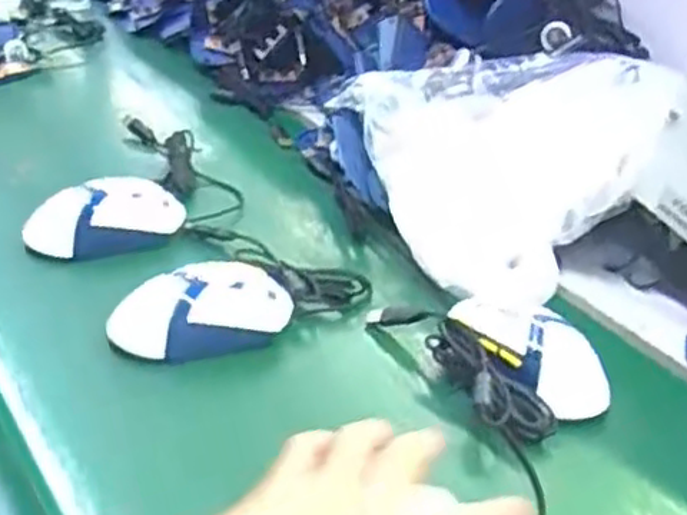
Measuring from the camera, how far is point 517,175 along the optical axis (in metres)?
0.761

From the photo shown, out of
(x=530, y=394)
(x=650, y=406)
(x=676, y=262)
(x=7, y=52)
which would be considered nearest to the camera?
(x=530, y=394)

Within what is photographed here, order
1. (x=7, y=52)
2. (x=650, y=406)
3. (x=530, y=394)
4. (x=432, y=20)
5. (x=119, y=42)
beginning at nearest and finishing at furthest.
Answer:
(x=530, y=394), (x=650, y=406), (x=432, y=20), (x=7, y=52), (x=119, y=42)

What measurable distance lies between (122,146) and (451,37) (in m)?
0.371

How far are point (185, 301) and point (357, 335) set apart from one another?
0.133 meters

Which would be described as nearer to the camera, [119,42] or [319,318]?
[319,318]

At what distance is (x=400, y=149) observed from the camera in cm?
76.4

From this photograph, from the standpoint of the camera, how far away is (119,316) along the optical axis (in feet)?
1.985

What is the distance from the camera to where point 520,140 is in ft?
2.592

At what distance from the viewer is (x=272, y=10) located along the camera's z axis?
1047 millimetres

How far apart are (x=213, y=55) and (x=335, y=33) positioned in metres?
0.189

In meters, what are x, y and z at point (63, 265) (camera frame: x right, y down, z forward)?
(-0.226, 0.006, 0.706)

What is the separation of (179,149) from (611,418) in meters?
0.505

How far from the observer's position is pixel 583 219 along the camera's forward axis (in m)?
0.701

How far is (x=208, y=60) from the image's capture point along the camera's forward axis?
109.9cm

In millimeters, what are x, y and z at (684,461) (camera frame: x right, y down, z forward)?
(254, 152, 652)

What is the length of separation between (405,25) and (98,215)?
1.335ft

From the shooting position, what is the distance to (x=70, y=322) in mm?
675

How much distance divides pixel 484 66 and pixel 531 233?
0.235m

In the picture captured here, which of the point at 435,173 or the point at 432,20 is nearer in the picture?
the point at 435,173

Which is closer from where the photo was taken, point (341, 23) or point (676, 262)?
point (676, 262)

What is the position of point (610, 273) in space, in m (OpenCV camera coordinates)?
(0.220, 0.014, 0.723)

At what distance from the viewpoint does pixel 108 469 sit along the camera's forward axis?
624 mm
